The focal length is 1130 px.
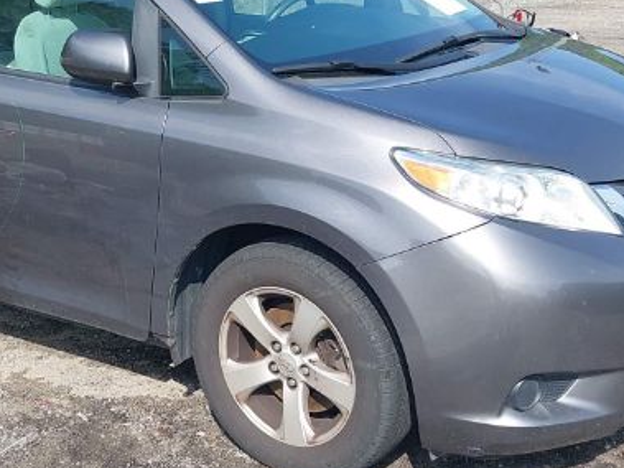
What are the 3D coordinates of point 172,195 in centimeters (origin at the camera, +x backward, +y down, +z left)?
(-368, -13, 46)

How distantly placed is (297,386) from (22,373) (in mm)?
1410

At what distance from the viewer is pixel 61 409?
4182 millimetres

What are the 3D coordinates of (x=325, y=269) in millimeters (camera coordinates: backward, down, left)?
(-3453, 104, -36)

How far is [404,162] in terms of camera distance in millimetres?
3348

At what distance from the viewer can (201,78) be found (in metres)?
3.67

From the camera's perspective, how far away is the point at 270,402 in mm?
3736

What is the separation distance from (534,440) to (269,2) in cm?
178

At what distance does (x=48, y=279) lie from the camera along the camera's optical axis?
13.3ft

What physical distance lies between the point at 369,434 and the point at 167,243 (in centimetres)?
88

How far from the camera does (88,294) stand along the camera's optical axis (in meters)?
3.98

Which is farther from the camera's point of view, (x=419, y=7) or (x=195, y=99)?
(x=419, y=7)

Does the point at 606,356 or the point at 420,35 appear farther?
the point at 420,35

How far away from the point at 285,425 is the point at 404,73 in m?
1.22

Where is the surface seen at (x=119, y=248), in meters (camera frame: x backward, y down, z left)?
(-3.83, 0.05, 0.66)

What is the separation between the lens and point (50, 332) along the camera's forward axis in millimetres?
4895

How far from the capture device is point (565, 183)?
340 cm

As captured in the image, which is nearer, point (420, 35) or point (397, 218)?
point (397, 218)

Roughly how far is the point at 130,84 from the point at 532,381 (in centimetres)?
157

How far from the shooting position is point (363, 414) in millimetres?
3479

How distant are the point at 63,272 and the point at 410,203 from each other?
1.38 m
